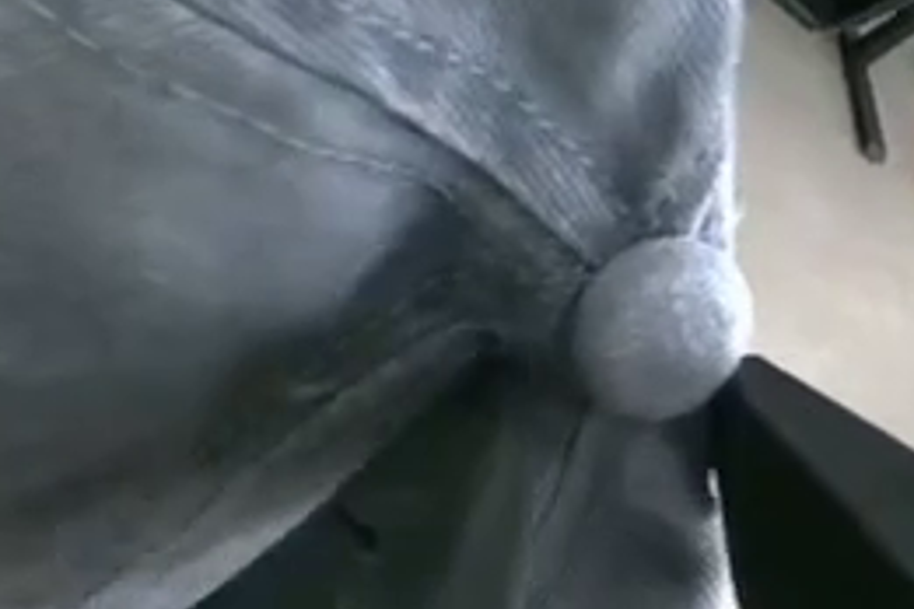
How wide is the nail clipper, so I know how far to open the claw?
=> I can't see the nail clipper here.
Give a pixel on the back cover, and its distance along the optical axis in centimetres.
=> I don't see the back cover anywhere in the frame.
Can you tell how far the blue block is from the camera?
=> There isn't a blue block in this view.
